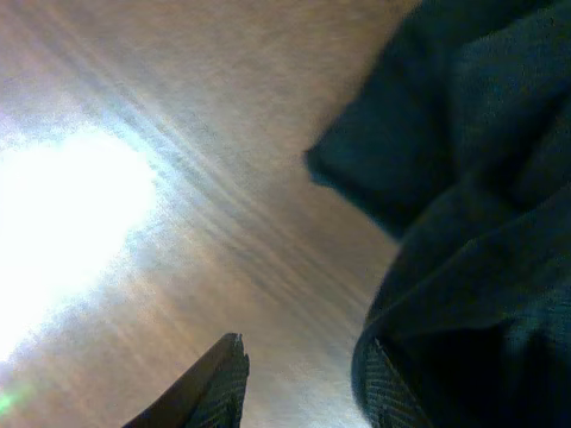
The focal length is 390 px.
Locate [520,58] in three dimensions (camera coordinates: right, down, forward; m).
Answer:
(0.095, -0.063, 0.150)

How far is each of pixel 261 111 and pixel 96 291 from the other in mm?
159

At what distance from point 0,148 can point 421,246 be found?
0.918ft

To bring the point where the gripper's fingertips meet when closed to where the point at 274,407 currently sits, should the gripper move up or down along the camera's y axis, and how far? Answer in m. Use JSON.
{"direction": "down", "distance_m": 0.072}

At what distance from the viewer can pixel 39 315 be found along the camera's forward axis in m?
0.274

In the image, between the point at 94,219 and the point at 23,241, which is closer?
the point at 94,219

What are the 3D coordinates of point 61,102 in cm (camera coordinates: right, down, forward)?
(-13.9, -6.9, 24.5)

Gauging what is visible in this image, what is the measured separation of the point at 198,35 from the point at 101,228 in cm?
13.0

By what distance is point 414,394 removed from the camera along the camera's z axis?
0.063 metres

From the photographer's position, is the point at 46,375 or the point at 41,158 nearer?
the point at 41,158

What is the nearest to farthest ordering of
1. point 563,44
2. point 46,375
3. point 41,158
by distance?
point 563,44 → point 41,158 → point 46,375

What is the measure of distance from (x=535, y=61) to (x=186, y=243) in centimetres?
18.9

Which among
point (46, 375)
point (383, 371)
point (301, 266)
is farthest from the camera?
point (46, 375)

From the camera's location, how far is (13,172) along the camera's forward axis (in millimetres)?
268

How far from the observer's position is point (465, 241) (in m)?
0.164

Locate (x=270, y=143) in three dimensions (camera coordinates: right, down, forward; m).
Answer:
(-0.007, -0.036, 0.196)

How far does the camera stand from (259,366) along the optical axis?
0.213 metres

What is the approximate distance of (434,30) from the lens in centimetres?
16.1

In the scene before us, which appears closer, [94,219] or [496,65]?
[496,65]

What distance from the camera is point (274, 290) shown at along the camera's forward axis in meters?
0.205

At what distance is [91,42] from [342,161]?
0.550 feet

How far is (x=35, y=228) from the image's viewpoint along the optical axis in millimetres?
266

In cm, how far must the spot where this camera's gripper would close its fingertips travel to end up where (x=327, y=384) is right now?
11.9

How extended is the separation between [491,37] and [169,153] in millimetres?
168

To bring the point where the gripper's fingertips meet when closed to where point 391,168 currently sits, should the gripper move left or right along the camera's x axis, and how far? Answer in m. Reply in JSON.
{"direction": "right", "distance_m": 0.045}

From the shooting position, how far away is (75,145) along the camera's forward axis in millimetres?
245

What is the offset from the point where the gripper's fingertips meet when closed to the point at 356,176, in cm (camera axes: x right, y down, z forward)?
(2.9, -5.2, 8.7)
